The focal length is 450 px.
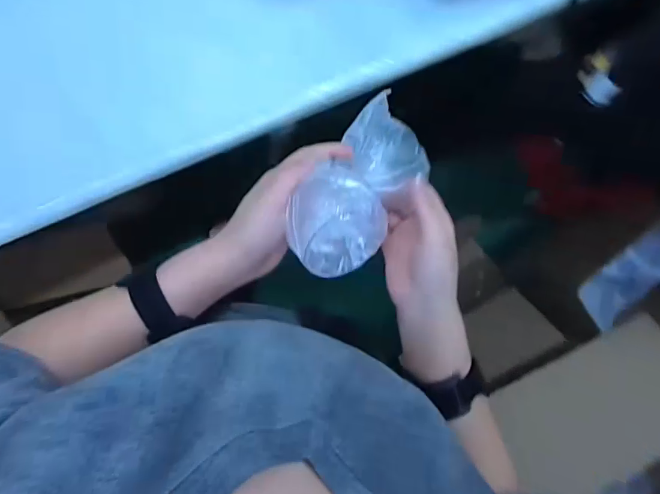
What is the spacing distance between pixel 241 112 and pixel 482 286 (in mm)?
1053

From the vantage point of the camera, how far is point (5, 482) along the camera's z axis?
0.538ft

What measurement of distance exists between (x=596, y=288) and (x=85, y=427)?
136.9 centimetres

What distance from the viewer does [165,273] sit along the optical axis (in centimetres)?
32.7

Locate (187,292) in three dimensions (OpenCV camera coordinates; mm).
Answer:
(-104, 34, 329)

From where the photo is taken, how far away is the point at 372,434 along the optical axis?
0.810 feet

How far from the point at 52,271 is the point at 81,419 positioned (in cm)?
95.8

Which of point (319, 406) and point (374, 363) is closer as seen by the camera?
point (319, 406)

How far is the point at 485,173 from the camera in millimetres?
1141

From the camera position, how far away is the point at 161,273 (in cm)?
32.6

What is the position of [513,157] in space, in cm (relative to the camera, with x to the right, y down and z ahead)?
(44.3, -21.5, 108.6)

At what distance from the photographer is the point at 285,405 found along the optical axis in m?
0.24

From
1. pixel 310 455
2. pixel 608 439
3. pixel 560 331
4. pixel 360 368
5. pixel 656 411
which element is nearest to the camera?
pixel 310 455

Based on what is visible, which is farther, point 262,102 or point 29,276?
point 29,276

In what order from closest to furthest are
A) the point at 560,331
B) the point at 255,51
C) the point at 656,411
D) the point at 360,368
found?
the point at 360,368 → the point at 255,51 → the point at 656,411 → the point at 560,331

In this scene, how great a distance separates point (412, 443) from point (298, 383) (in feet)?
0.23

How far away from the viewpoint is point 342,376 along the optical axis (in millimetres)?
270

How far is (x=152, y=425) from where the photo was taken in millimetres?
203

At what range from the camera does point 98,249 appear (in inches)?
40.74

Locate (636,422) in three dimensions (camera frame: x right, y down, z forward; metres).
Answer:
(0.579, 0.331, 0.850)

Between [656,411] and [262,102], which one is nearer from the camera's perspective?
[262,102]

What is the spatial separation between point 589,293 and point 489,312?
1.115ft

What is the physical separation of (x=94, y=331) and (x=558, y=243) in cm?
100.6
